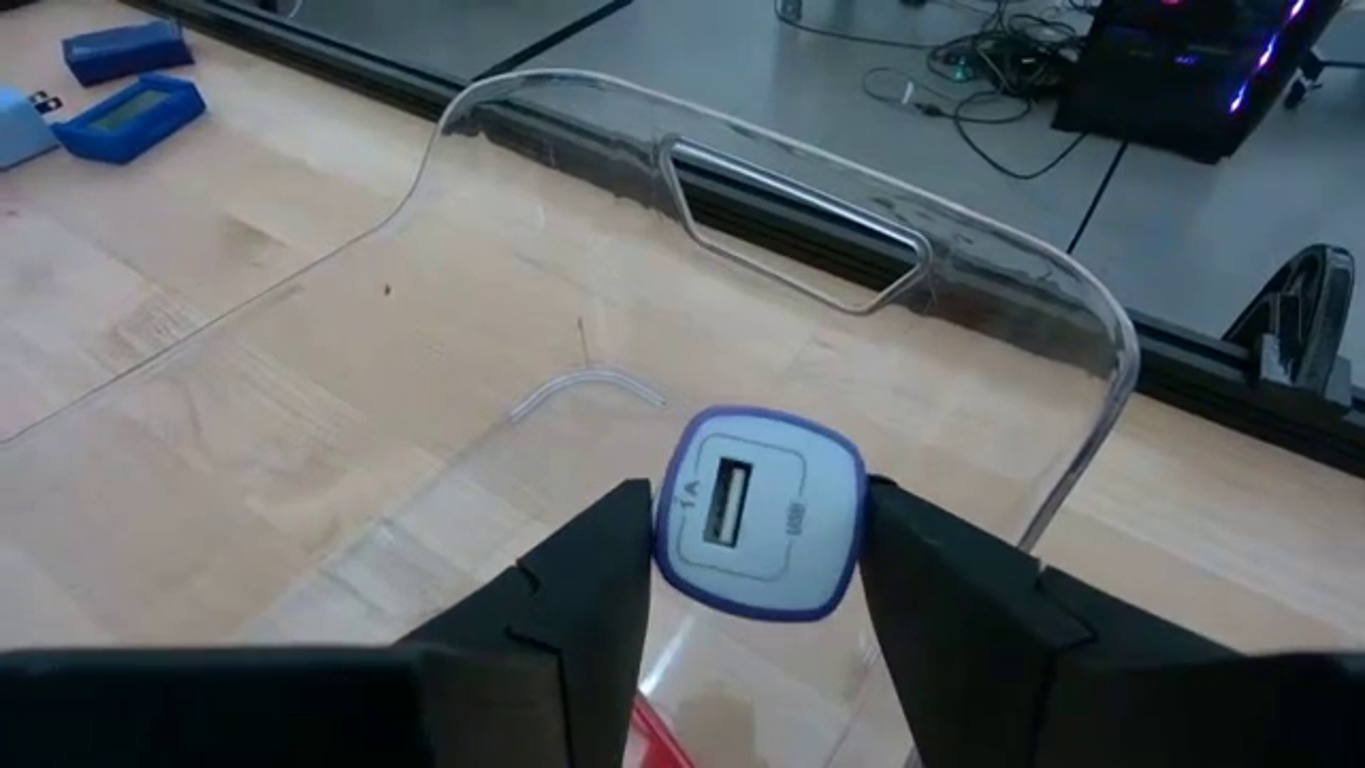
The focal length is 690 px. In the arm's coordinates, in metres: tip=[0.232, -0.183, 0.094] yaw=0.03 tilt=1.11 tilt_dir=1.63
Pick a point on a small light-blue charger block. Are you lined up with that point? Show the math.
Small light-blue charger block: pixel (760, 513)
Where the gripper would land if lowered vertically: (751, 503)
Offset right in the image ≈ 0.000 m
Offset up in the image ≈ -0.008 m
Image right, in the arm's axes = (cos(yaw), sin(yaw)) = (cos(0.03), sin(0.03)) = (1.000, 0.030)
Image up, in the arm's axes = (-sin(yaw), cos(yaw)) = (-0.030, 1.000)
Move = offset right * image right + offset up * image up = 0.000 * (1.000, 0.030) + (-0.008) * (-0.030, 1.000) = (0.000, -0.008) m
Target = tip + move = (0.232, -0.183) + (0.000, -0.008) = (0.232, -0.191) m
Length of the move = sqrt(0.000^2 + (-0.008)^2) = 0.008 m
Lined up (within 0.02 m)? 0.008 < 0.02, so yes
